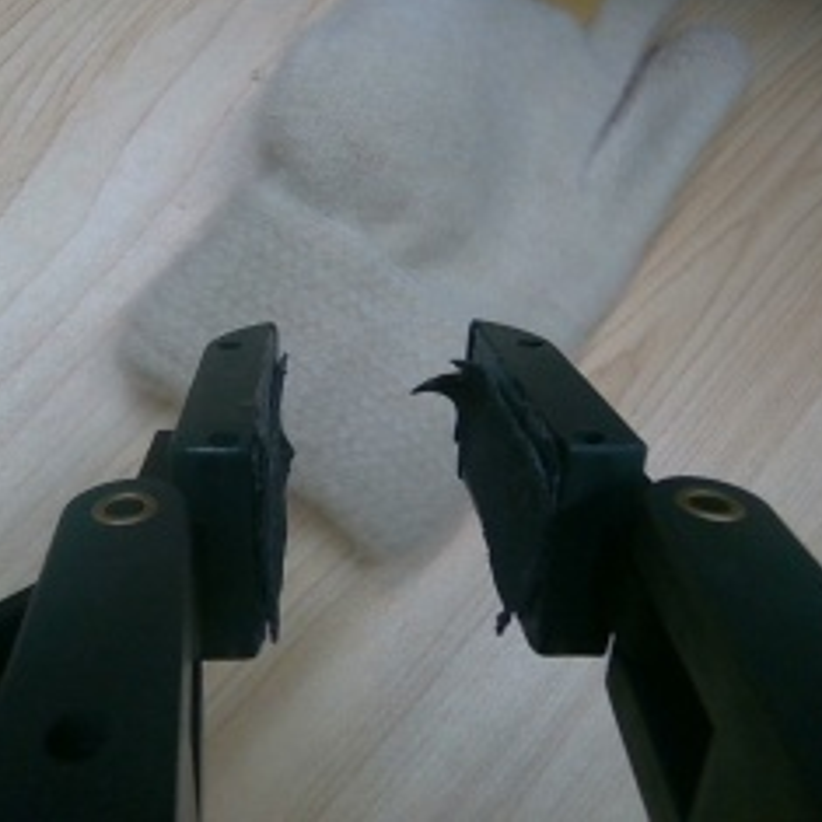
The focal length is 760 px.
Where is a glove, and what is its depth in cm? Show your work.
Position in the image: (484, 134)
Endpoints: (267, 91), (597, 320)
Size in pixels = √((597 - 267)² + (320 - 91)²) = 402 px
Actual size ≈ 9.8 cm
Distance from the camera = focal length · actual size / size in pixels = 760 · 9.8 / 402 = 18.5 cm
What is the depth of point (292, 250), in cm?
17.6
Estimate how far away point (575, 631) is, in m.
0.084
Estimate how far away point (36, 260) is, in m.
0.168
